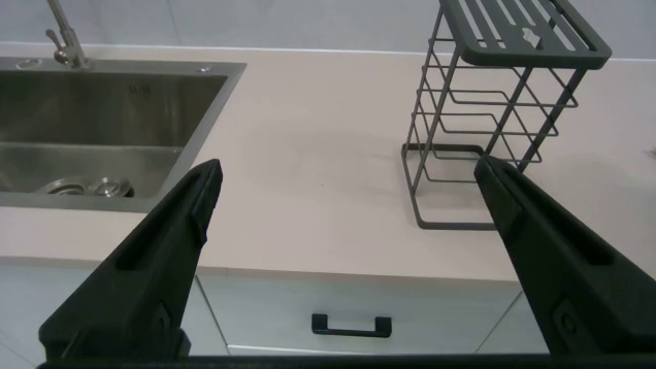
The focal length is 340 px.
Q: Guess how far the surface at (210, 297) is from the lens.
A: 15.6 inches
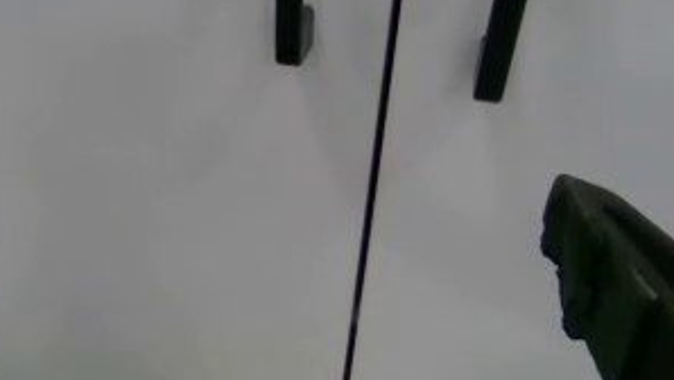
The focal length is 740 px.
Q: Guess how far the surface at (41, 360) is from the lens.
A: 20.3 inches
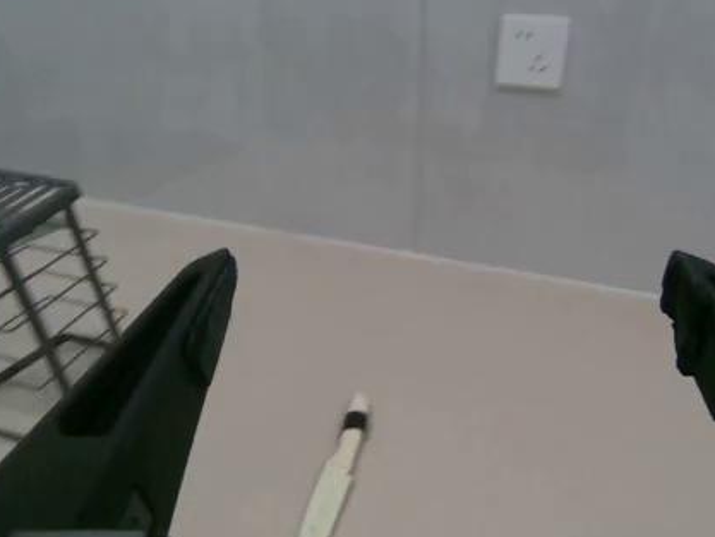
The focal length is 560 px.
Q: Guess how far the surface at (283, 398) is from the lens.
A: 22.6 inches
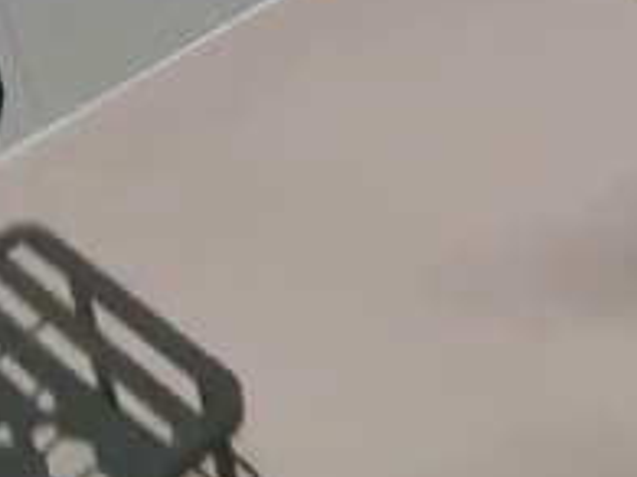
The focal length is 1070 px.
Q: Guess how far the surface at (279, 227) is from the lens.
A: 30.6 inches
